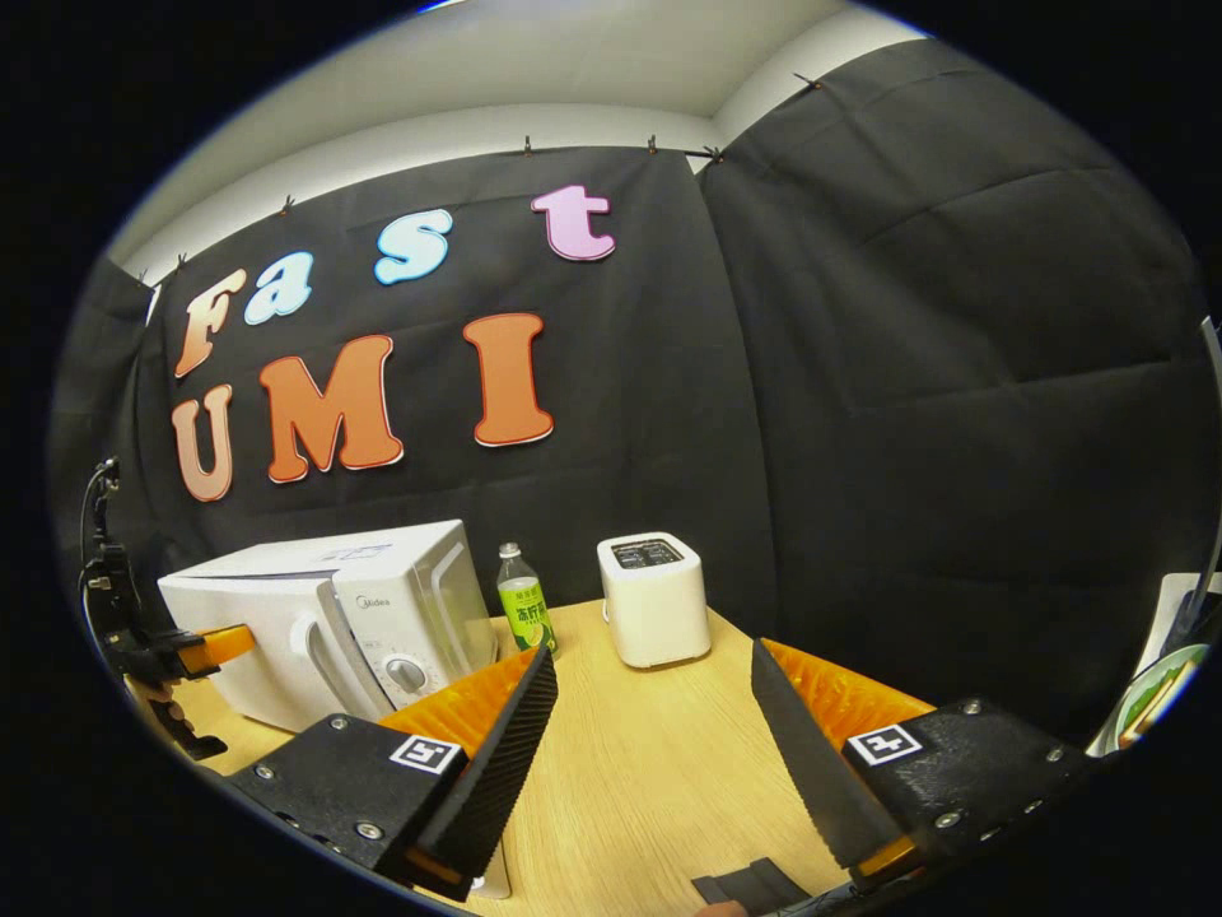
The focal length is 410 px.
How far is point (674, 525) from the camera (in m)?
0.959
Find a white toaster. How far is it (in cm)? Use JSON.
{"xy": [654, 599], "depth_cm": 47.5}
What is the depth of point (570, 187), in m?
0.868
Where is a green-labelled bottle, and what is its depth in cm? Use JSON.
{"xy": [523, 599], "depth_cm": 51.4}
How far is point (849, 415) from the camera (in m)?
0.763
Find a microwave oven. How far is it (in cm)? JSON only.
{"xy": [336, 611], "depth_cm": 27.7}
